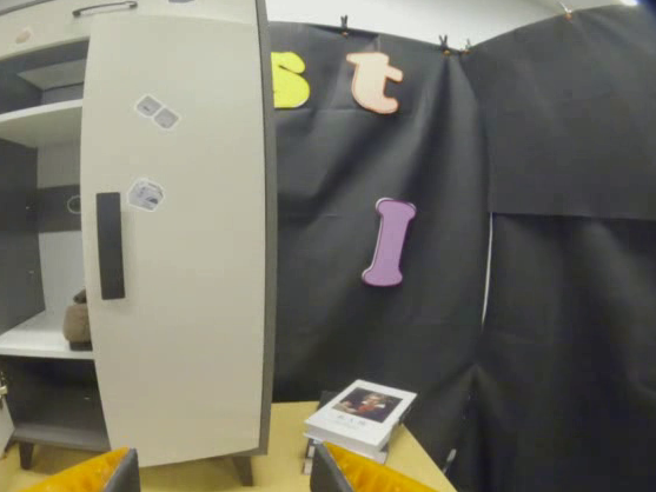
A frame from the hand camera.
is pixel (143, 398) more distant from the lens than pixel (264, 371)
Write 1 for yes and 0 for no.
0
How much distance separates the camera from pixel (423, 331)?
Roughly 1161 millimeters.
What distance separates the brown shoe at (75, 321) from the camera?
Roughly 473 millimeters.
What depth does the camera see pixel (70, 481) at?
Roughly 78 millimeters.
